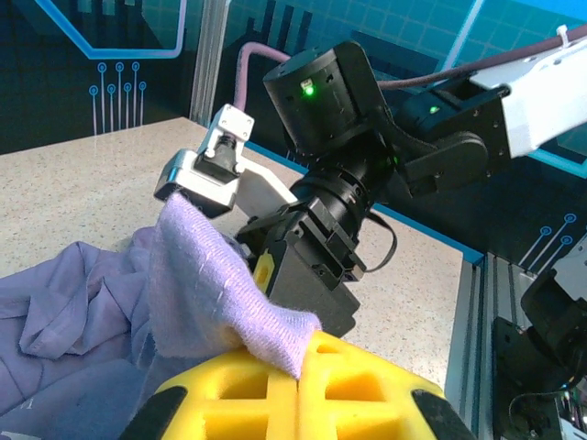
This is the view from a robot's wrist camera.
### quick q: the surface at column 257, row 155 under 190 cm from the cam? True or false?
true

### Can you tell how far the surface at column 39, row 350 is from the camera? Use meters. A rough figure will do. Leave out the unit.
0.29

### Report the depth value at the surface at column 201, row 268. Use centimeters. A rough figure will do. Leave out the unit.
8

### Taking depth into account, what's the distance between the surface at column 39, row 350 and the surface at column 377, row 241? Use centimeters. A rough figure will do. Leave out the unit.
50

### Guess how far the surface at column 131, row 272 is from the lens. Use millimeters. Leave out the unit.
356

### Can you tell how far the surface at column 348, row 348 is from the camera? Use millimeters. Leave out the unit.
79

